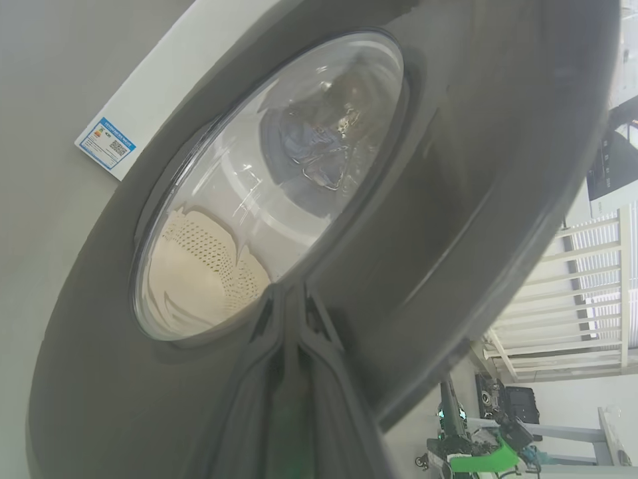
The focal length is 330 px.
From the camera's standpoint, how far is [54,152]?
1.863 feet

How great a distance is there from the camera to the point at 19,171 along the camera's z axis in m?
0.54

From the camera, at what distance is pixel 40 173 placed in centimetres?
56.2

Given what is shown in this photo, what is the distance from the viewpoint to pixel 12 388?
1.383ft

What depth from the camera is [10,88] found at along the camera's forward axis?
0.57m

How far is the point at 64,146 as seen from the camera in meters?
0.57

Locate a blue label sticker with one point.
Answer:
(106, 143)
